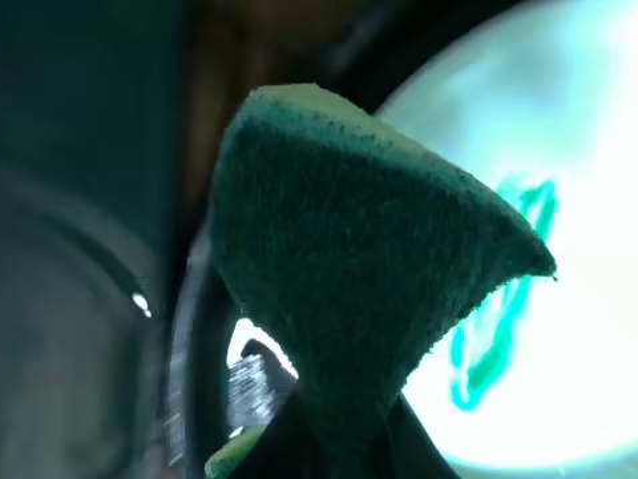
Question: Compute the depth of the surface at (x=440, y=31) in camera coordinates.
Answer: Approximately 119 millimetres.

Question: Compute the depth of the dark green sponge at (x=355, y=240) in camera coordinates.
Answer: Approximately 68 millimetres.

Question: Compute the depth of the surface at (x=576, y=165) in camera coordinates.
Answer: Approximately 133 millimetres.

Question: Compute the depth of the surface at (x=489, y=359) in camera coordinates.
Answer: Approximately 156 millimetres.

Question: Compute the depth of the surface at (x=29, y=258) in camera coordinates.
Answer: Approximately 142 millimetres.

